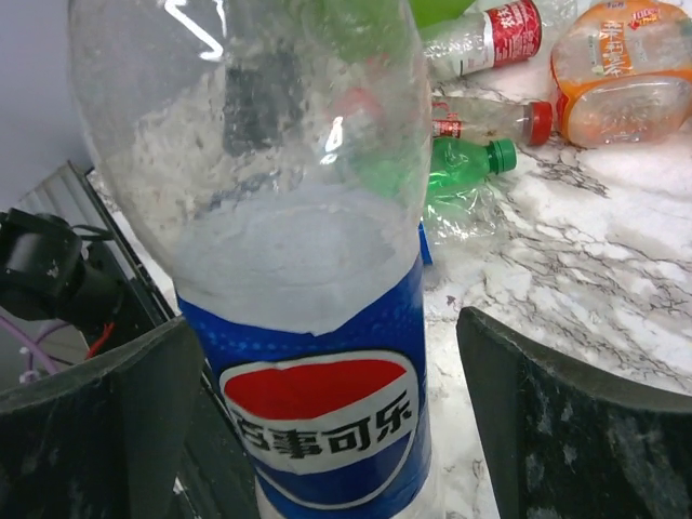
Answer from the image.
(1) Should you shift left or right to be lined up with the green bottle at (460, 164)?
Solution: Right
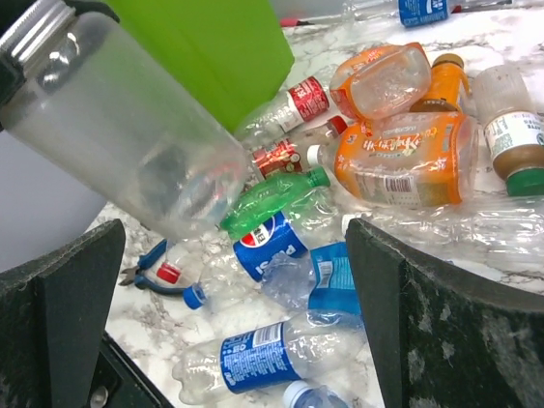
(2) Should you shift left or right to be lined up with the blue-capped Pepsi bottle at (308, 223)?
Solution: Right
